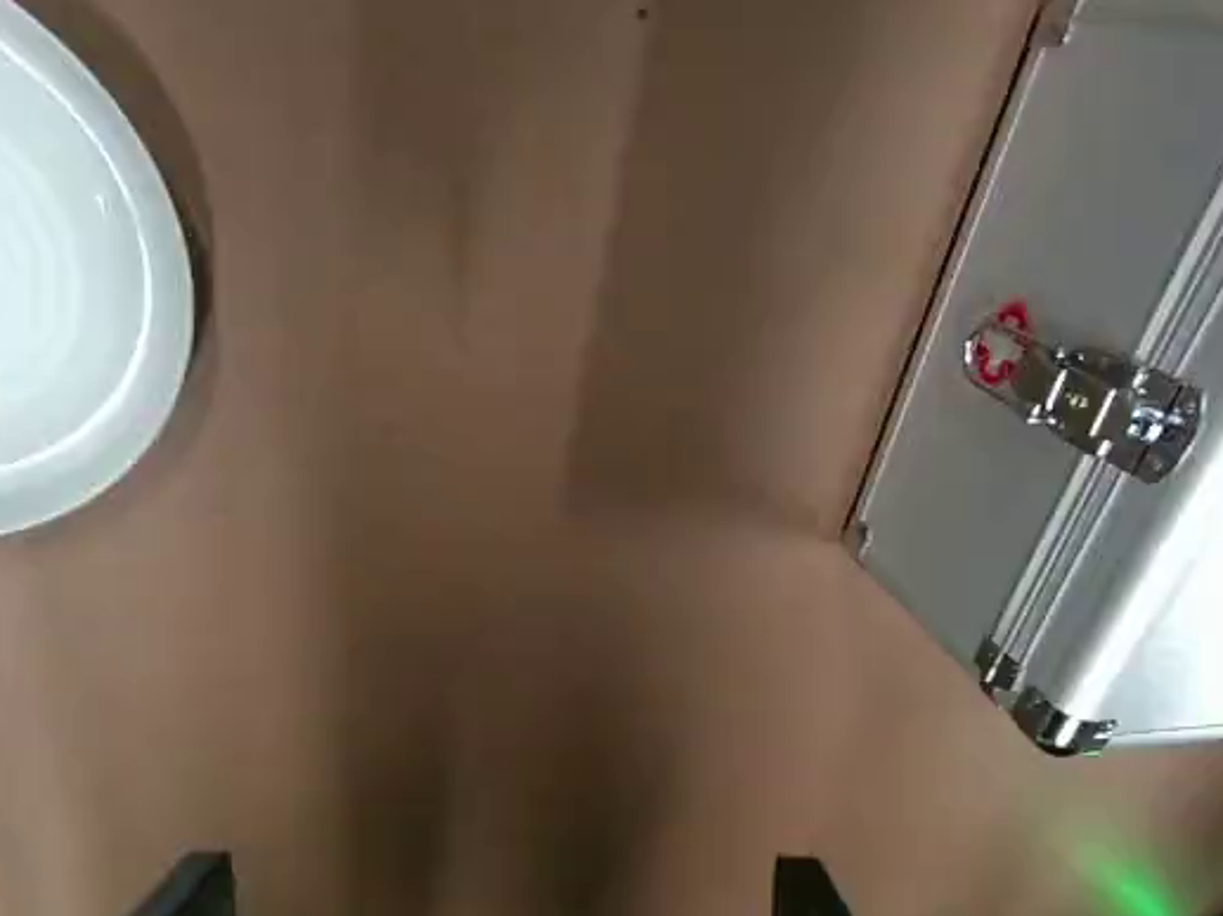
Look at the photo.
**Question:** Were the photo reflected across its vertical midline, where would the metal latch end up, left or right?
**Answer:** left

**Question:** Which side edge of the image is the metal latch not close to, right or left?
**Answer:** left

